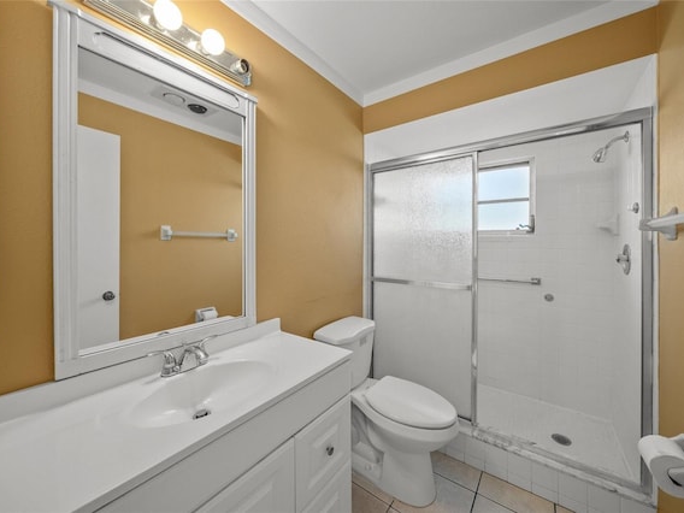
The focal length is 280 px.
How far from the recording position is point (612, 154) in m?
1.80

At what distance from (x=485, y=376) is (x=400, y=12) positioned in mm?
2618

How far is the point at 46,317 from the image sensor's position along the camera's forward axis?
81cm

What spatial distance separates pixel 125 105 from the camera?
0.97 metres

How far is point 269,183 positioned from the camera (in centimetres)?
139

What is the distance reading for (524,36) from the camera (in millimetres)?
1405

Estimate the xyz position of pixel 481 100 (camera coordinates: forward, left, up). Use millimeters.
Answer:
(1538, -799, 888)

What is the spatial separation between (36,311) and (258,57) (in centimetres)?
131

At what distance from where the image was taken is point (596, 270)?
73.9 inches

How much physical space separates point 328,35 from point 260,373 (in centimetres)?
169

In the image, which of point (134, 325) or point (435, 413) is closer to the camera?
point (134, 325)

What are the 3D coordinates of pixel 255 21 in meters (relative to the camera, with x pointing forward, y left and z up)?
(1.32, 0.40, 1.11)

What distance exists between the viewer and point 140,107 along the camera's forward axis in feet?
3.29

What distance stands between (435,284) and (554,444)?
119 cm

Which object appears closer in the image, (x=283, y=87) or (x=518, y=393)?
(x=283, y=87)

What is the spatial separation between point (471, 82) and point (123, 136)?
1.72 m

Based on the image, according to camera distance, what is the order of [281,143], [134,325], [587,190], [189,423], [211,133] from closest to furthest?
[189,423] → [134,325] → [211,133] → [281,143] → [587,190]

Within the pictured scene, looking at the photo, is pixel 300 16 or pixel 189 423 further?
pixel 300 16

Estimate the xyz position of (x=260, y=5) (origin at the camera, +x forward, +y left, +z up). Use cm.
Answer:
(130, 37, 117)

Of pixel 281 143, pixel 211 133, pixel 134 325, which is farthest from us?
pixel 281 143

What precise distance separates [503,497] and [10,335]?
208 centimetres

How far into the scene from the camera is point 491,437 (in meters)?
1.57

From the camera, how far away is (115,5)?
908mm
